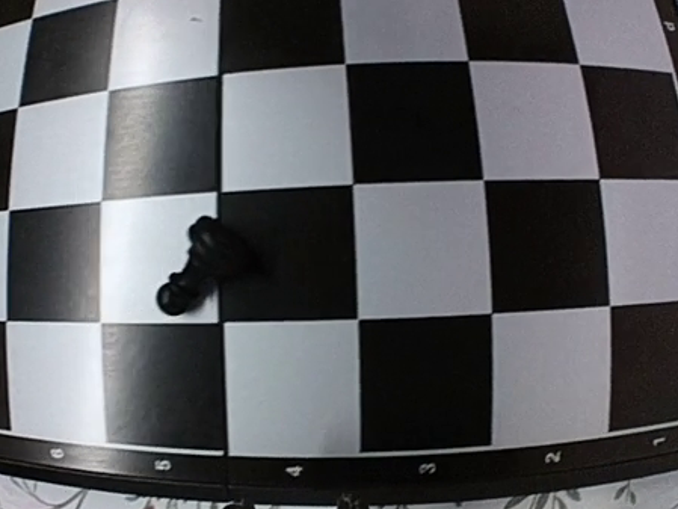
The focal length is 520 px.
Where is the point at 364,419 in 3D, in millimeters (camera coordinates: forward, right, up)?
(116, 6, -38)

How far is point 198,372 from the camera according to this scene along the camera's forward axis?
118mm

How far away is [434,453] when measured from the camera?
0.375 ft

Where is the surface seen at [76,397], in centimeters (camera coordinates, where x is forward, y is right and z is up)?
(11.8, -6.8, -3.8)

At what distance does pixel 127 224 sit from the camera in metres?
0.122

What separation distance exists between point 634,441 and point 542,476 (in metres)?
0.027

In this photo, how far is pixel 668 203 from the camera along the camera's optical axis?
0.118 meters

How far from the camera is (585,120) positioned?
0.121 metres

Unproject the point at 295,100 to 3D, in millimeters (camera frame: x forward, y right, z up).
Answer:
(124, -10, 38)

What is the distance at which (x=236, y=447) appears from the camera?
0.116 meters

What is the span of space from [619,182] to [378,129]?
0.064 metres

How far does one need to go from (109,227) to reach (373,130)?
71 mm

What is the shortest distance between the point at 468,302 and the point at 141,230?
0.081 metres

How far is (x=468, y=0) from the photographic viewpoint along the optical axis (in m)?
0.125

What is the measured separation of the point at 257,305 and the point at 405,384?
3.9cm

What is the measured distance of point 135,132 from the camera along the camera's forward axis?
0.124m

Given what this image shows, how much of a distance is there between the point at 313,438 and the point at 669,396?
93 millimetres

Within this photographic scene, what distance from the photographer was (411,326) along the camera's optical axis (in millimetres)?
117
